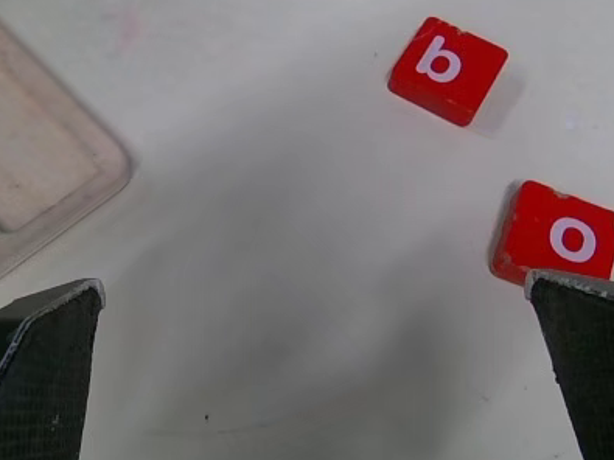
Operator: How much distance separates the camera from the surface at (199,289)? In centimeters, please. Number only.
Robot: 17.4
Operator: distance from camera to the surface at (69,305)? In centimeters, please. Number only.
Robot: 8.5
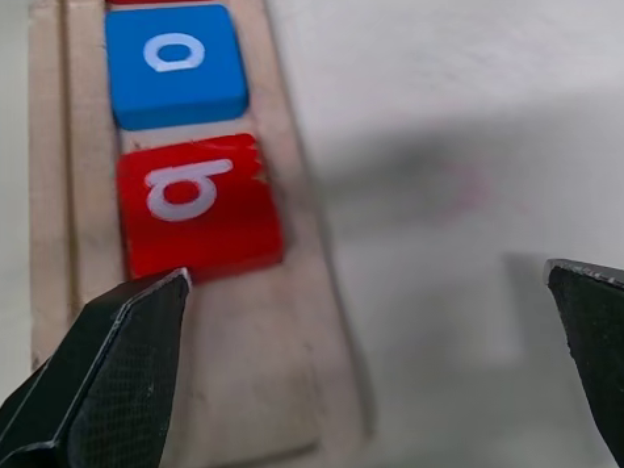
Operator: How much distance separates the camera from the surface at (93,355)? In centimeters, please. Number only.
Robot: 6.5
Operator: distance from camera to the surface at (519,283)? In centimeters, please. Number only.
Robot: 12.3
